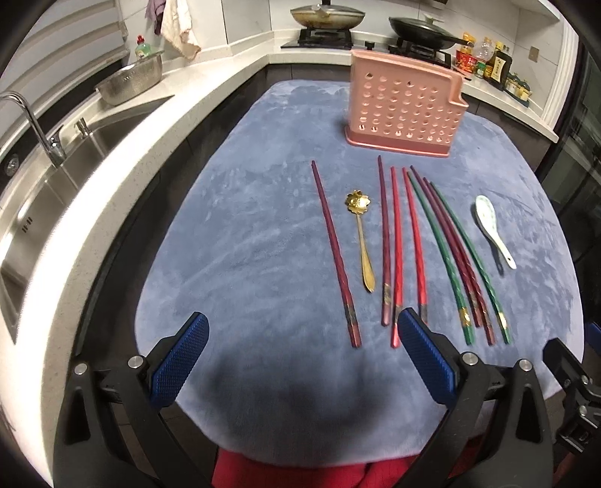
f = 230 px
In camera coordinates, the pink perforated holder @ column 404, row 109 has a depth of 27 cm.
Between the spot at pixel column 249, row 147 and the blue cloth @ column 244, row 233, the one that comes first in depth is the blue cloth @ column 244, row 233.
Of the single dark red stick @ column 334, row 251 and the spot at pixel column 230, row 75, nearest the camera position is the single dark red stick @ column 334, row 251.
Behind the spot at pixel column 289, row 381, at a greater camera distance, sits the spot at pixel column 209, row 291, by 5 cm.
